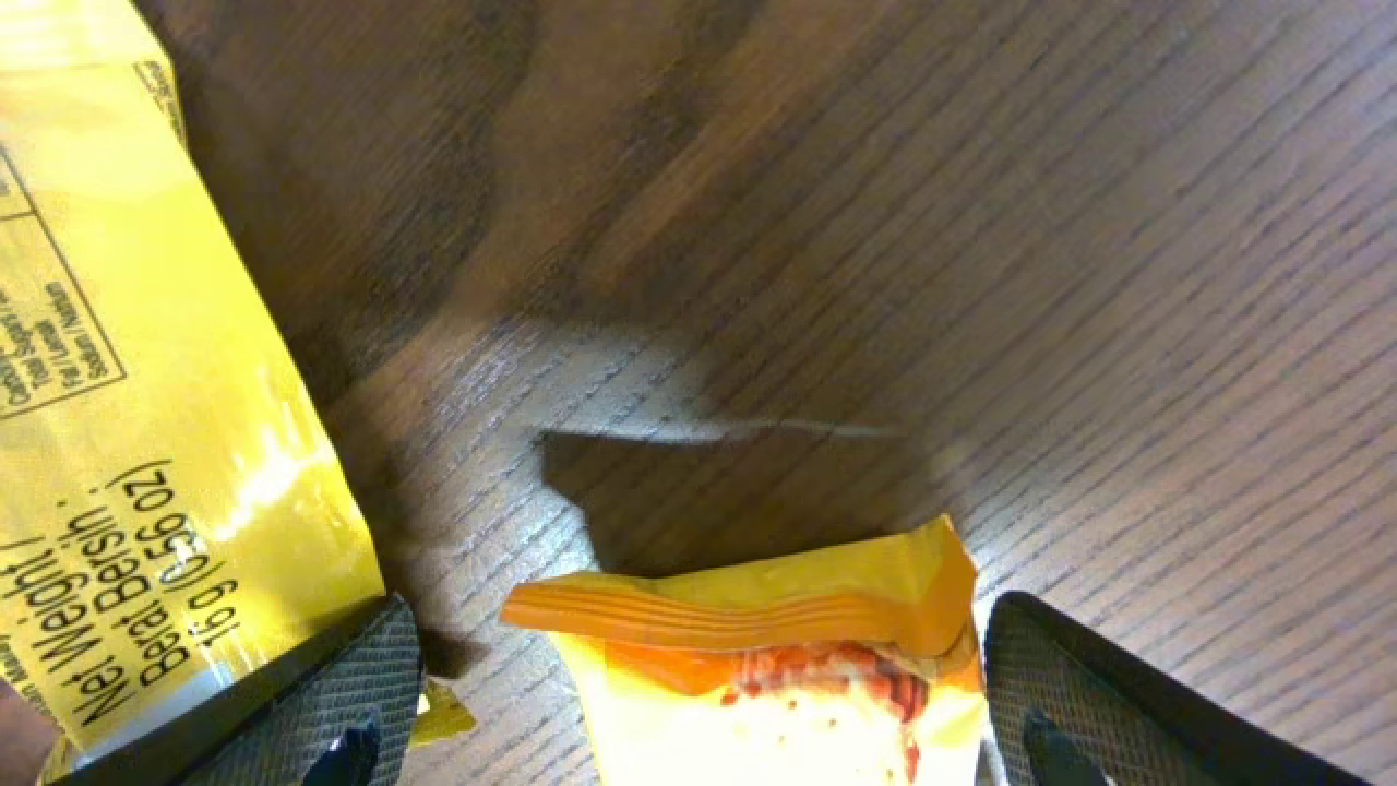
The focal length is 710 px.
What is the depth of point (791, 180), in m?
0.090
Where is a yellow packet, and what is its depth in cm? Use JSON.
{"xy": [778, 669], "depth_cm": 8.4}
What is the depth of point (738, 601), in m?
0.096
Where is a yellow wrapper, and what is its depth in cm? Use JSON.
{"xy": [186, 549], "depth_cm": 7.5}
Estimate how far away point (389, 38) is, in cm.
8.6
